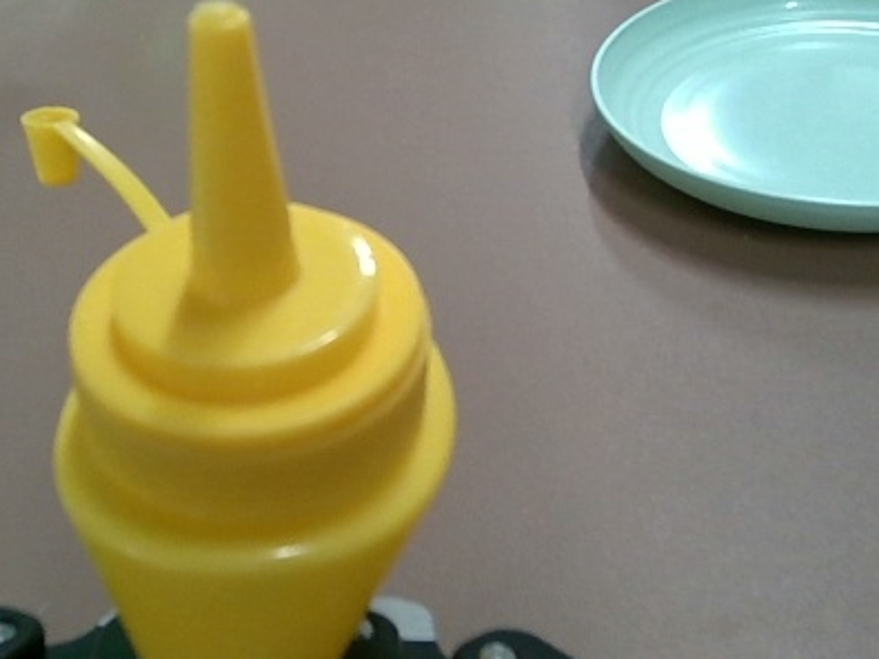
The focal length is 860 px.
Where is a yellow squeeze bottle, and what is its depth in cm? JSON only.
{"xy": [260, 416], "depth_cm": 8.5}
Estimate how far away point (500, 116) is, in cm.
41.5
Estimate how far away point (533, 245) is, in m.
0.335
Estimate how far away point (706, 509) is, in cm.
23.4
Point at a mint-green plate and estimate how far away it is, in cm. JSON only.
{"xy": [813, 96], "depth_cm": 36.5}
